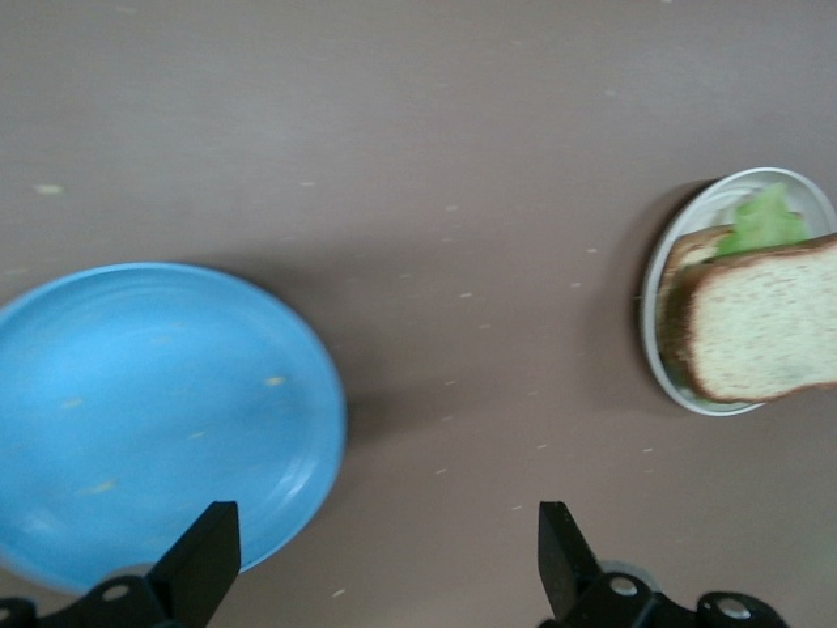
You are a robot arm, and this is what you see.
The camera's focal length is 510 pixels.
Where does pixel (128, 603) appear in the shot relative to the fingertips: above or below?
below
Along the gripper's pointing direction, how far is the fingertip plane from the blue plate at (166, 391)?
13.2 centimeters
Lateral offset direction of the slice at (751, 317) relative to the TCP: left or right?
right
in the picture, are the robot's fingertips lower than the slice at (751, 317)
yes
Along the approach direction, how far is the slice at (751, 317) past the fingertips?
20.5 centimeters
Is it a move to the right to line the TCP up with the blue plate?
no
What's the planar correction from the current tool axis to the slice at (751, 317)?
24.8 centimeters right, 4.6 centimeters up
